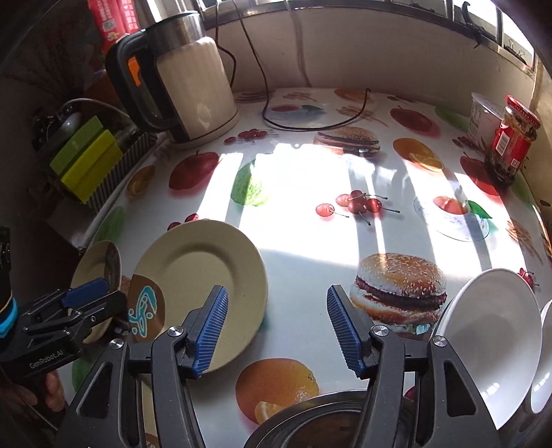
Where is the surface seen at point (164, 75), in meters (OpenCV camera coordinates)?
(-0.159, -0.229, 0.210)

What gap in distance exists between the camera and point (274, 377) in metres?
0.138

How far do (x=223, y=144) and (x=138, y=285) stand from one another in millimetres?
241

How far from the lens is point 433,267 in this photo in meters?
0.154

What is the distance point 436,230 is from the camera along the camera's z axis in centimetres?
17.1

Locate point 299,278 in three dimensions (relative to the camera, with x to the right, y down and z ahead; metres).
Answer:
(0.021, 0.038, 0.178)

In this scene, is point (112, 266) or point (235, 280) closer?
point (235, 280)

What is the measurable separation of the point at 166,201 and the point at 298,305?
0.732ft

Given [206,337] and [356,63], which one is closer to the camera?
[206,337]

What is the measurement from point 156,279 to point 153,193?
0.159 m

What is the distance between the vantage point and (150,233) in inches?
9.50

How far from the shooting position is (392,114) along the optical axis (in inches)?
11.41

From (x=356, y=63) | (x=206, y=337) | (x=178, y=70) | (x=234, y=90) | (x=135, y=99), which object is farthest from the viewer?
(x=234, y=90)

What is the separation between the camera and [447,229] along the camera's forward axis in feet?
0.552

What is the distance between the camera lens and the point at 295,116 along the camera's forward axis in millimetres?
319

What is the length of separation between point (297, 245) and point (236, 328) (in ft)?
0.300

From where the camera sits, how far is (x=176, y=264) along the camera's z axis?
0.649 ft
